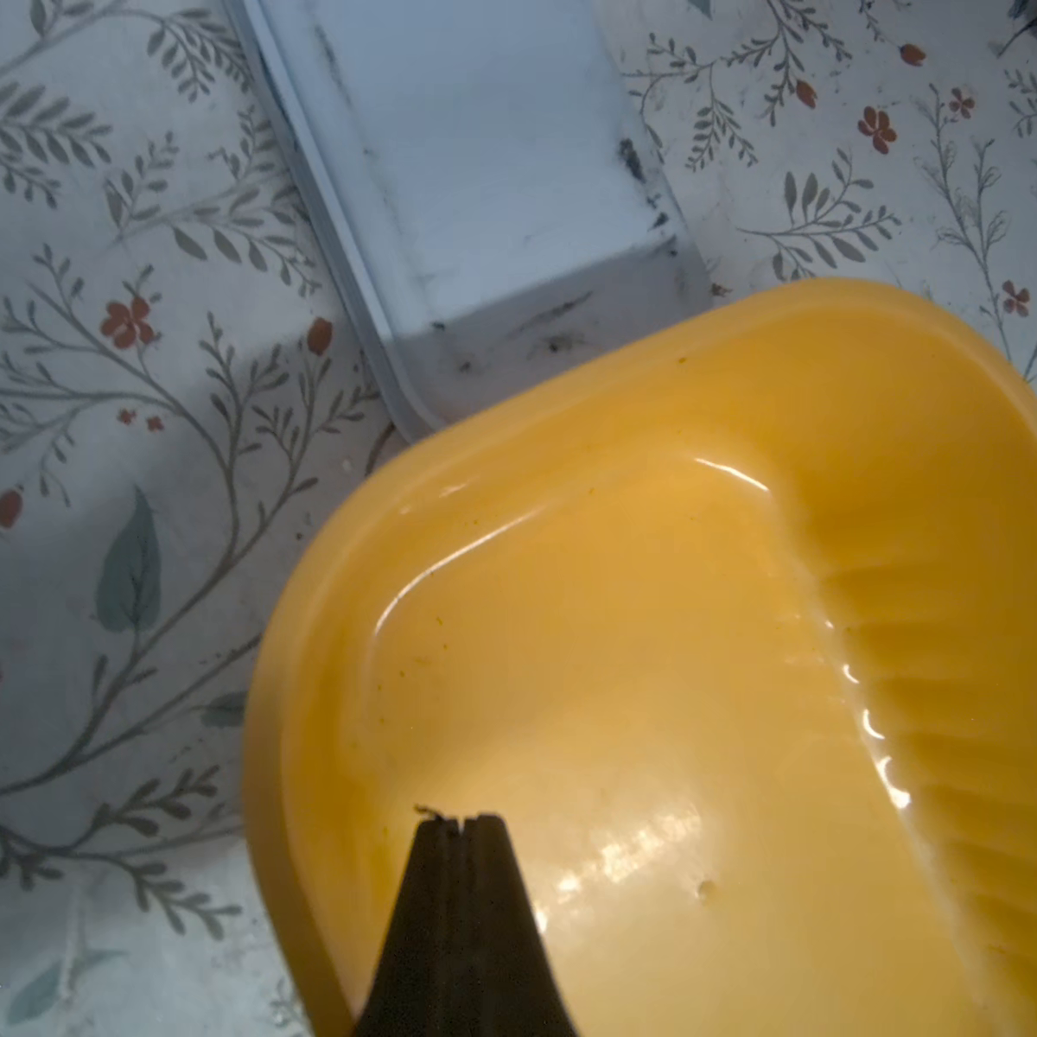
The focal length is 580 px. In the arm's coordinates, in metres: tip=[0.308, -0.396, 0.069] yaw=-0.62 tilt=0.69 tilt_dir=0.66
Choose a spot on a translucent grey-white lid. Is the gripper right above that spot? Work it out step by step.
Translucent grey-white lid: at (475, 181)
Where the gripper would land: (409, 781)
Gap right in the picture ~ 0.011 m
Gap up in the picture ~ 0.133 m
Picture right, in the arm's axes = (cos(yaw), sin(yaw)) = (cos(-0.62), sin(-0.62)) = (0.814, -0.581)
Picture up, in the arm's axes = (-sin(yaw), cos(yaw)) = (0.581, 0.814)
Move = gap right * picture right + gap up * picture up = 0.011 * (0.814, -0.581) + 0.133 * (0.581, 0.814) = (0.086, 0.102) m
New position = tip + move = (0.308, -0.396) + (0.086, 0.102) = (0.394, -0.294) m
Length of the move = sqrt(0.086**2 + 0.102**2) = 0.133 m
Lined up (within 0.02 m)? 0.133 >= 0.02, so no
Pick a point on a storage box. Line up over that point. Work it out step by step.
Storage box: at (701, 672)
Where the gripper would land: (409, 781)
Gap right in the picture ~ 0.079 m
Gap up in the picture ~ 0.022 m
Picture right, in the arm's axes = (cos(yaw), sin(yaw)) = (cos(-0.62), sin(-0.62)) = (0.814, -0.581)
Picture up, in the arm's axes = (-sin(yaw), cos(yaw)) = (0.581, 0.814)
Move = gap right * picture right + gap up * picture up = 0.079 * (0.814, -0.581) + 0.022 * (0.581, 0.814) = (0.077, -0.028) m
New position = tip + move = (0.308, -0.396) + (0.077, -0.028) = (0.385, -0.424) m
Length of the move = sqrt(0.077**2 + (-0.028)**2) = 0.082 m
Lined up to begin with (within 0.02 m)? 0.082 >= 0.02, so no
